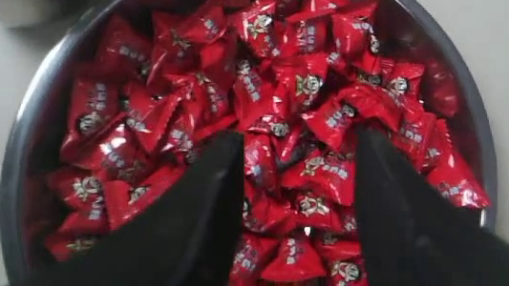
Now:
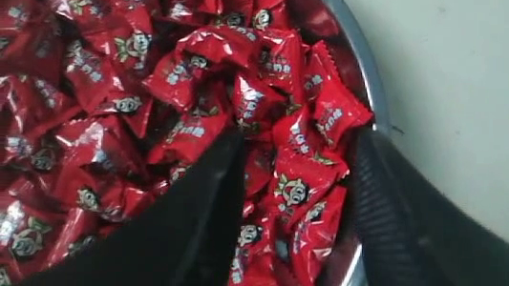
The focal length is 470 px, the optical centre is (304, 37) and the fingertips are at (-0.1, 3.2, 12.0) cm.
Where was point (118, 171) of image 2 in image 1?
[263, 187]
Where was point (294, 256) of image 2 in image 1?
out of view
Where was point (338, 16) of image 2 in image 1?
[471, 107]
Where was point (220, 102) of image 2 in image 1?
[354, 150]
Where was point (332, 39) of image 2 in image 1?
[453, 121]
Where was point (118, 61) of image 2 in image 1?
[294, 94]
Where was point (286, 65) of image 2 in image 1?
[418, 135]
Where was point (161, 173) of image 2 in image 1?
[289, 197]
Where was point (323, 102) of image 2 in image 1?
[440, 175]
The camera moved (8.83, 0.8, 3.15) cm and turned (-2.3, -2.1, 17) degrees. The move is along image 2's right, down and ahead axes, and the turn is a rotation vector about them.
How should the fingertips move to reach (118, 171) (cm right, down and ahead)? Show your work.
In image 1: (263, 187)
Lens distortion: small
Corrected for the turn = (263, 187) rotated by (2.3, 2.1, -17) degrees = (323, 169)
Parallax in x = 323 - 118 = 205 px
Pixels from centre = 323 - 304 = 19 px
Depth = (focal length * move right - pixels from centre * move ahead) / parallax = (470 * 8.83 - 19 * 3.15) / 205 = (4150.1 - 59.85) / 205 = 4090.25 / 205 = 20.0 cm
Right of the camera = (x - centre x) * depth / focal length = (118 - 304) * 20.0 / 470 = -7.9 cm
Down from the camera = (y - centre y) * depth / focal length = (171 - 37) * 20.0 / 470 = 5.7 cm
Offset = (right, down, depth) - fingertips = (-7.9, 5.7, 20.0) - (-0.1, 3.2, 12.0) = (-7.8, 2.5, 8.0) cm
Between the fingers? no
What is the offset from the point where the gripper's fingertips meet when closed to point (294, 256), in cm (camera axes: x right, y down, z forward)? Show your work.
In image 1: out of view, so can't triangulate
Depth ~ 20.3 cm
Right of the camera = (x - centre x) * depth / focal length = (294 - 304) * 20.3 / 470 = -0.4 cm
Down from the camera = (y - centre y) * depth / focal length = (256 - 37) * 20.3 / 470 = 9.5 cm
Offset = (right, down, depth) - fingertips = (-0.4, 9.5, 20.3) - (-0.1, 3.2, 12.0) = (-0.3, 6.3, 8.3) cm
Between the fingers? no
